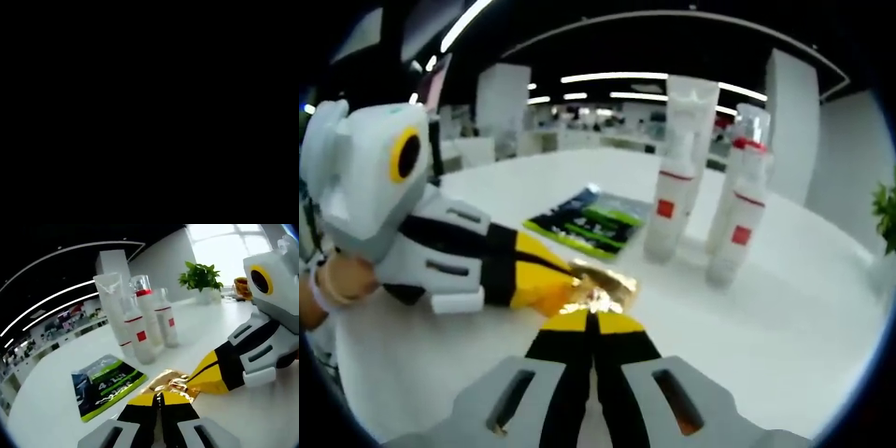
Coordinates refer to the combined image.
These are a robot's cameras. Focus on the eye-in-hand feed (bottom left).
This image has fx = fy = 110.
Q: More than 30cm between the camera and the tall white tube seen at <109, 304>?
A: No.
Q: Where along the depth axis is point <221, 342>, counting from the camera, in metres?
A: 0.191m.
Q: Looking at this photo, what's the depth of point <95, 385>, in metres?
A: 0.161m.
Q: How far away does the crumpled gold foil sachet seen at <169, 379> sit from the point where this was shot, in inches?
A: 5.6in.
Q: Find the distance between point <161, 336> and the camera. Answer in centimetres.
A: 24.2cm.
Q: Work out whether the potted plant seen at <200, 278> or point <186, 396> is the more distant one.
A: The potted plant seen at <200, 278>.
